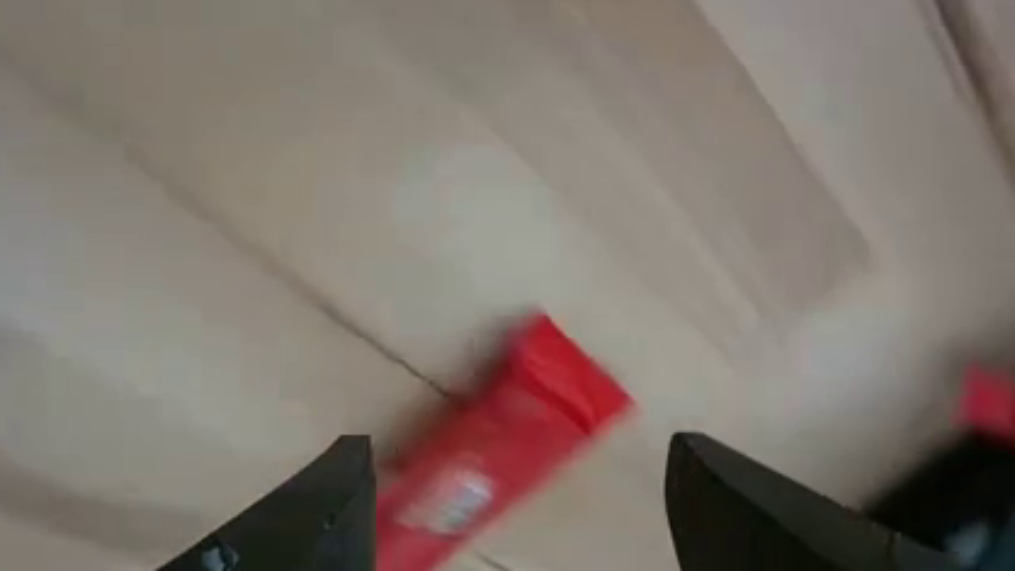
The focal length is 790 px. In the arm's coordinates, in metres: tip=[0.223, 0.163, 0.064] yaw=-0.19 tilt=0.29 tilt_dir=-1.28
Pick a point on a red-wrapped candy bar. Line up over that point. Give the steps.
Red-wrapped candy bar: pixel (494, 458)
Spot straight below the gripper: (472, 233)
Error right in the picture ≈ 0.003 m
Error up in the picture ≈ -0.052 m
Picture right, in the arm's axes = (cos(yaw), sin(yaw)) = (cos(-0.19), sin(-0.19)) = (0.982, -0.189)
Picture up, in the arm's axes = (-sin(yaw), cos(yaw)) = (0.189, 0.982)
Move = error right × picture right + error up × picture up = 0.003 × (0.982, -0.189) + (-0.052) × (0.189, 0.982) = (-0.007, -0.052) m
Target = tip + move = (0.223, 0.163) + (-0.007, -0.052) = (0.216, 0.111) m
Distance to move = √((-0.007)² + (-0.052)²) = 0.052 m
Already lined up (within 0.02 m)? 0.052 ≥ 0.02, so no
